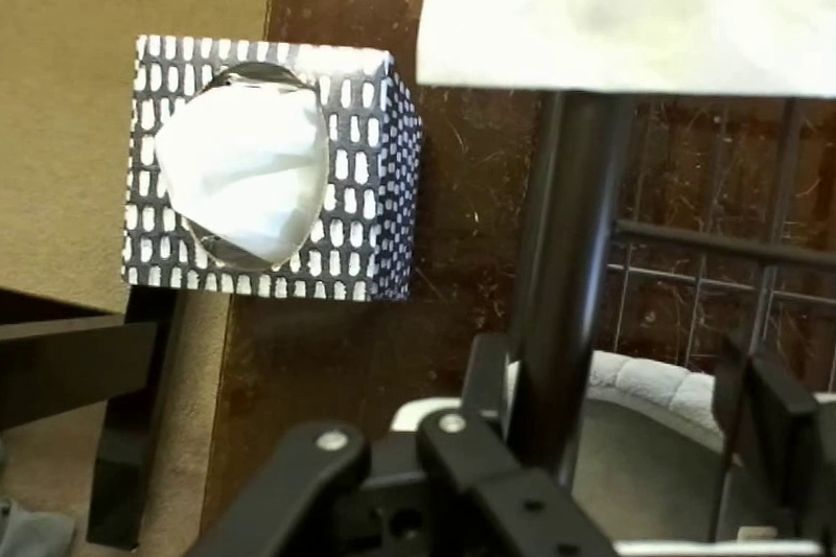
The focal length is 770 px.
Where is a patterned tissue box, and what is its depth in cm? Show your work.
Position in the image: (349, 265)
Opposite edges: (265, 296), (282, 43)
Apparent span = √((282 − 265)² + (296 − 43)²) = 254 px
Physical span ≈ 11.1 cm
Distance from the camera = focal length × physical span / apparent span = 770 × 11.1 / 254 = 33.6 cm
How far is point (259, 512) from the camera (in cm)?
10.1
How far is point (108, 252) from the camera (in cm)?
126.0
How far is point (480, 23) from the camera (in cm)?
14.3
